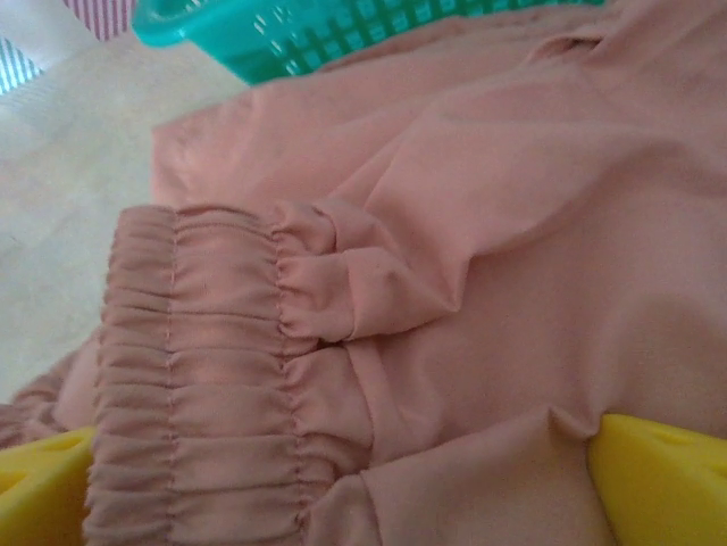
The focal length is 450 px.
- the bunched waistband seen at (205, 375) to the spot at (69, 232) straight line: 12.4 in
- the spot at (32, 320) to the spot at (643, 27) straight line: 14.3 in
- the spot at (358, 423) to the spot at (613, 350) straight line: 2.2 in
